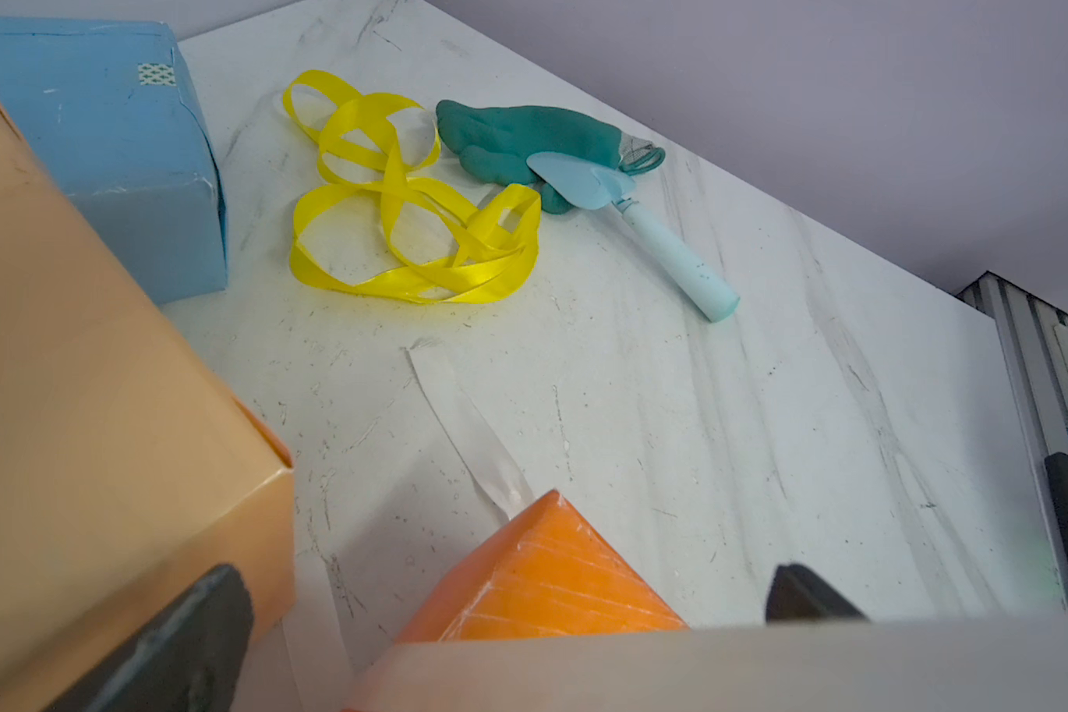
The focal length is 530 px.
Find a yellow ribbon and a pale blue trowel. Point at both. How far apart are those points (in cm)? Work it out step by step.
Yellow ribbon: at (489, 267), depth ≈ 32.9 cm
Pale blue trowel: at (592, 185), depth ≈ 40.5 cm
Difference in the image plane ≈ 9.9 cm
Depth difference = 40.5 - 32.9 = 7.6 cm
Total distance = √(difference in the image plane² + depth difference²) = √(9.9² + 7.6²) = 12.5 cm
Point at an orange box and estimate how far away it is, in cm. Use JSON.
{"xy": [546, 582], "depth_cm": 16.5}
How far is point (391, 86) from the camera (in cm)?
46.5
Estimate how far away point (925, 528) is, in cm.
32.3
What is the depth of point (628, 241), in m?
0.420
